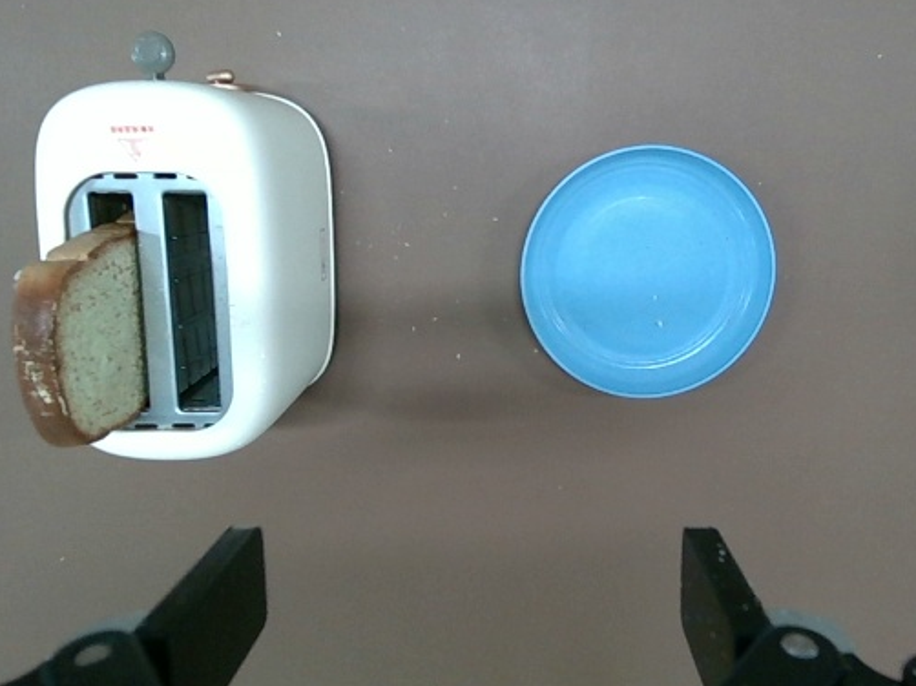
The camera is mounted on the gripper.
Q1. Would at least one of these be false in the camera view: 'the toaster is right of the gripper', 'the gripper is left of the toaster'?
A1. Yes.

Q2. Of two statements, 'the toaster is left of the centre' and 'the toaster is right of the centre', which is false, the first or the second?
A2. The second.

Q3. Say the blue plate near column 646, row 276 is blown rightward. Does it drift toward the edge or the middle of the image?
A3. The edge.

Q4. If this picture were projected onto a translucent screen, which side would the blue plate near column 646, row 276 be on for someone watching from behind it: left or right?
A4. Left.

